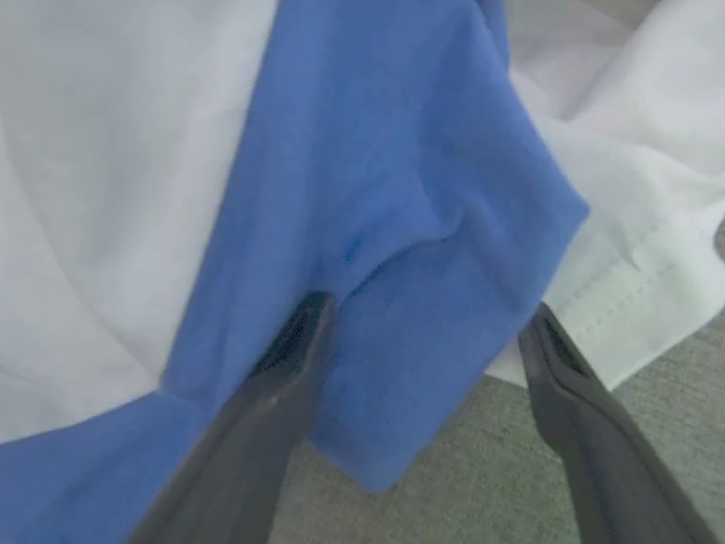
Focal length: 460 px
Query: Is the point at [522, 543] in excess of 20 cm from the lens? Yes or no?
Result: no
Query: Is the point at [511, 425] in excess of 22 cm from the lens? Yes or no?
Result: no
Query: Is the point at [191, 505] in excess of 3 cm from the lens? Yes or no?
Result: yes
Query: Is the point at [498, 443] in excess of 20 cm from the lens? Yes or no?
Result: no
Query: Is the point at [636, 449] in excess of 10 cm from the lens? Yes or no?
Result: no
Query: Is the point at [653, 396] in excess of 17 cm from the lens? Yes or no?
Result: no
